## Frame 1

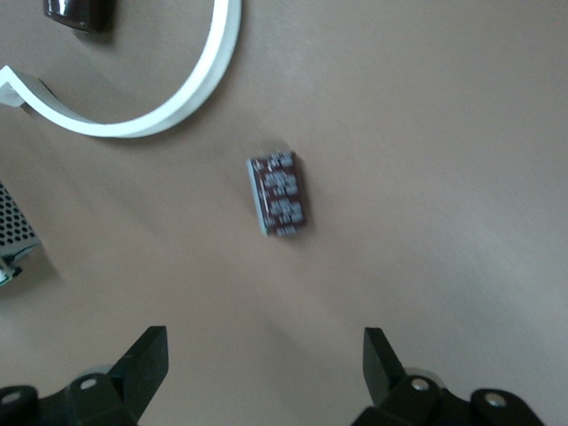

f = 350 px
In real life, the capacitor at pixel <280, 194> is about 4.9cm long.
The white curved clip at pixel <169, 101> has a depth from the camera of 20.3cm.
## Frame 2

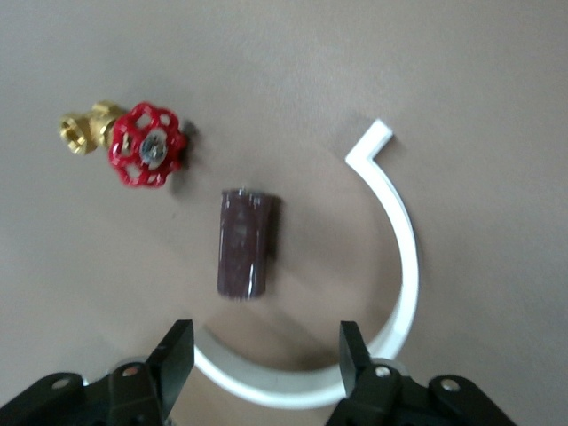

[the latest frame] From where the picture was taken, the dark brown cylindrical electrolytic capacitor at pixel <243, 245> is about 19.7cm away.
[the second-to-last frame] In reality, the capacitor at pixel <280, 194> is 2.8cm wide.
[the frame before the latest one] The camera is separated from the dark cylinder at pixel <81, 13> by 20.4cm.
